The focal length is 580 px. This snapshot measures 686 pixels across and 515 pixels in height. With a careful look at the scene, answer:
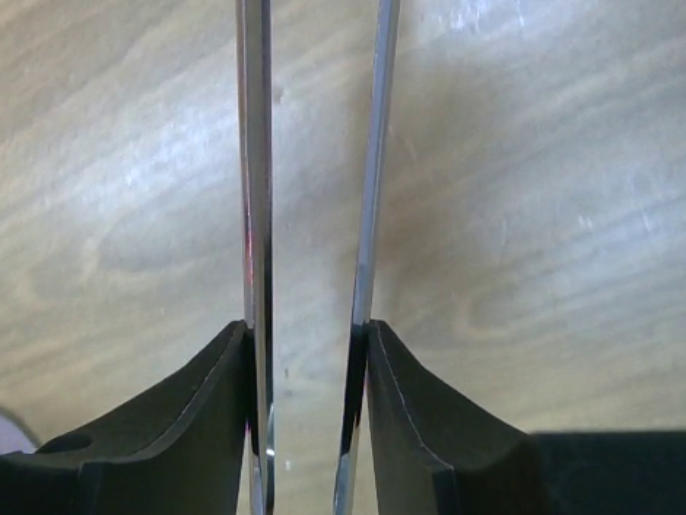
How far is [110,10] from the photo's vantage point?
7.23 inches

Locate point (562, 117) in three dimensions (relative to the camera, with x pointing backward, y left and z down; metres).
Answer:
(-0.172, -0.066, -0.042)

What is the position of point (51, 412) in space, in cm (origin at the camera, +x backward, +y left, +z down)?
(-23.6, 12.2, 6.5)

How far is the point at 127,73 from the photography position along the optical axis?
0.619 feet

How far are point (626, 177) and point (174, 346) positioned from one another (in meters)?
0.166

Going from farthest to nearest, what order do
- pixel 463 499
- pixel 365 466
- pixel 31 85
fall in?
pixel 365 466 > pixel 31 85 > pixel 463 499

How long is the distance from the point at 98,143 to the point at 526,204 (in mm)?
146

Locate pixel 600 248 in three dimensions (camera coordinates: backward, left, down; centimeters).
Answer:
(-18.1, -8.1, -0.3)

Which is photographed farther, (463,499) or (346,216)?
(346,216)

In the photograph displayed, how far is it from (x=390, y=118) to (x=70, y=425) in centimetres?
18.1

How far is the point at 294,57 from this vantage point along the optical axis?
0.179 meters

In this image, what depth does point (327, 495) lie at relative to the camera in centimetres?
22.5

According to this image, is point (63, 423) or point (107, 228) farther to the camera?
point (63, 423)

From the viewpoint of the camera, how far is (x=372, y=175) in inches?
7.23

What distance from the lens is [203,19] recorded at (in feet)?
0.590

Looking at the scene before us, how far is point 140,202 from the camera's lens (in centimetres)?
20.1

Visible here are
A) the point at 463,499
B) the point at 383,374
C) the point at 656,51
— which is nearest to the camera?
the point at 463,499

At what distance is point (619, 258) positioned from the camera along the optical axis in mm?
181

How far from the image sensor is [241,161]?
0.619 feet

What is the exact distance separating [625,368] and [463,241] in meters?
0.069

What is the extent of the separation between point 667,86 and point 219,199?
142mm

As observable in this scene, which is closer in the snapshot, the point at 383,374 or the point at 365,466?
the point at 383,374

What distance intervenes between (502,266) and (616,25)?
77 millimetres
